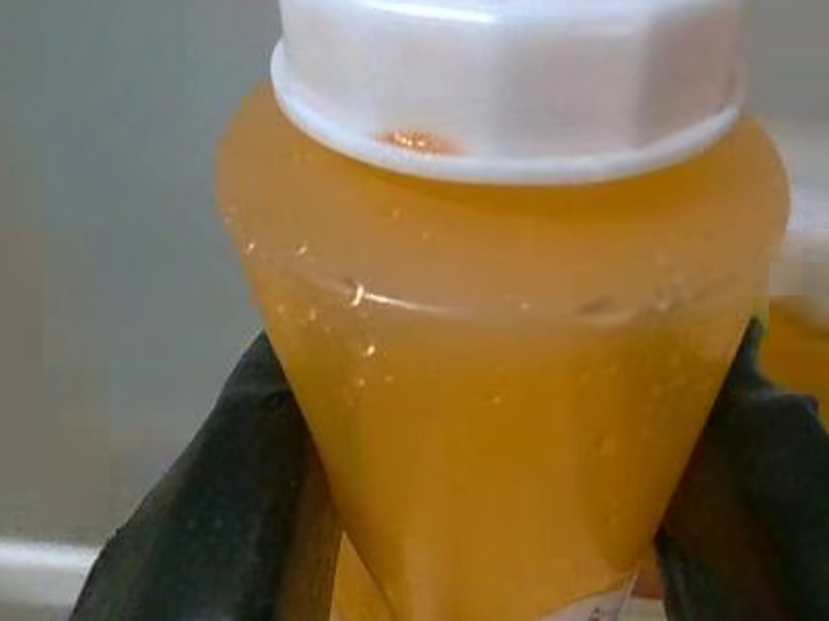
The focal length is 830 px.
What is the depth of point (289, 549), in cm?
6.1
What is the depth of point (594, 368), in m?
0.057
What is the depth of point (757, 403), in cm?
6.9
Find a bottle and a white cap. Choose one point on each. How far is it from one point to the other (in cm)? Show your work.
Bottle: at (506, 194), depth ≈ 5.9 cm
White cap: at (483, 34), depth ≈ 5.3 cm
Gap across the image ≈ 1.0 cm
Depth gap = 5.9 − 5.3 = 0.6 cm
Total distance = √(gap across the image² + depth gap²) = √(1.0² + 0.6²) = 1.2 cm
